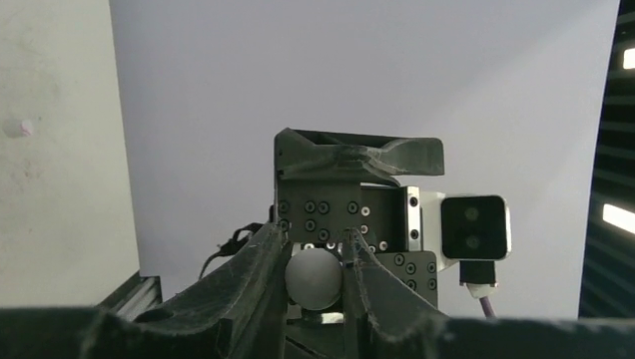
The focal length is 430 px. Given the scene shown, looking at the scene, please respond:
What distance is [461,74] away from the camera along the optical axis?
0.838 meters

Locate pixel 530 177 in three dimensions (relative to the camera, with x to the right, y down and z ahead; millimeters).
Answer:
(444, -5, 886)

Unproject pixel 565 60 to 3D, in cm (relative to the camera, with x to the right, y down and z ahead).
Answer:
(49.0, -23.5, 83.8)

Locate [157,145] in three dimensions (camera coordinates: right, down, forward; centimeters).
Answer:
(-30.4, -6.5, 82.7)

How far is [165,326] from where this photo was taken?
0.065m

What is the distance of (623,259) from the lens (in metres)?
2.727

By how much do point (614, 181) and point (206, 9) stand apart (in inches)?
115.81

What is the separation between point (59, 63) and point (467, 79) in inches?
27.22

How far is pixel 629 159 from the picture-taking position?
2.633 metres

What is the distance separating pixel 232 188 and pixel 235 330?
789mm

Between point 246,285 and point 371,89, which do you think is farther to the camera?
point 371,89

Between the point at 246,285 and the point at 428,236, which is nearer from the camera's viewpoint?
the point at 246,285

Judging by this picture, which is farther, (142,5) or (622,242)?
(622,242)

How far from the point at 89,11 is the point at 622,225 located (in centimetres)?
304.6

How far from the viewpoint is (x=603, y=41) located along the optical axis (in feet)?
2.726

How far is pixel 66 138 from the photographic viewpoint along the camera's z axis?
599mm

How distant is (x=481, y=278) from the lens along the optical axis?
27.4 cm

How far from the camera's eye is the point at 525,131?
866 mm

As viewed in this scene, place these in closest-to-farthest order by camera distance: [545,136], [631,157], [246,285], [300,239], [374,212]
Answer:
[246,285]
[300,239]
[374,212]
[545,136]
[631,157]

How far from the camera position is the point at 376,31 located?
2.671 ft

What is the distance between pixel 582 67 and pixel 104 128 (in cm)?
89.2

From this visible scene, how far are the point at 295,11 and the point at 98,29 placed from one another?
0.333 m

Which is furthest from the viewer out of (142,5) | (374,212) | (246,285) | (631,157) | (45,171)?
(631,157)
